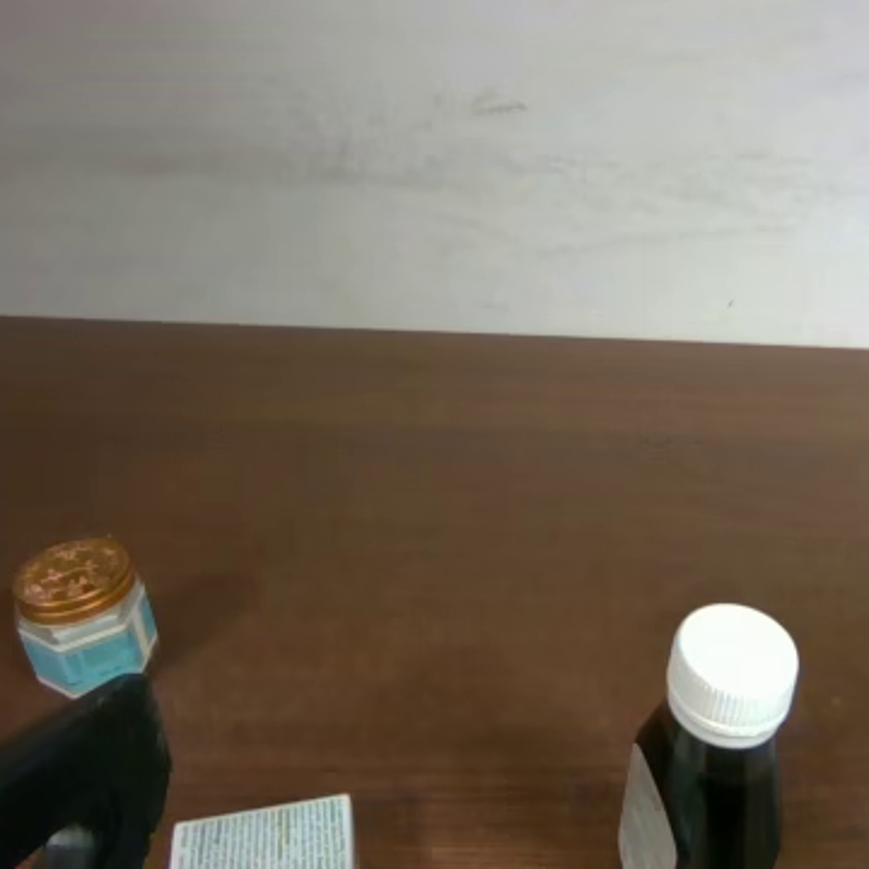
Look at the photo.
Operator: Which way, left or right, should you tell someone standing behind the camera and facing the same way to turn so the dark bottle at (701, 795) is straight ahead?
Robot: right
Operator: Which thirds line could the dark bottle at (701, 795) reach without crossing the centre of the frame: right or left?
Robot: right
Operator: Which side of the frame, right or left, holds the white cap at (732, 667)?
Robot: right
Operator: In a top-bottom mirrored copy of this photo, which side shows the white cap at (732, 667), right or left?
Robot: right
